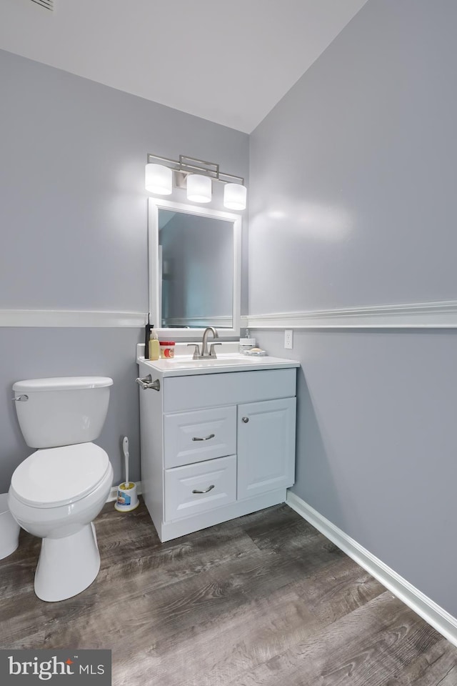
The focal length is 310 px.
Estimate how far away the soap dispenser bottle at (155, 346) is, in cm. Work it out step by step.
Edge pixels: (154, 329), (154, 360)
True size ≈ 17.6 cm
Size in the image = 360 − 329 = 31 px
Depth = focal length × true size ÷ size in the image = 310 × 17.6 ÷ 31 = 176.0 cm
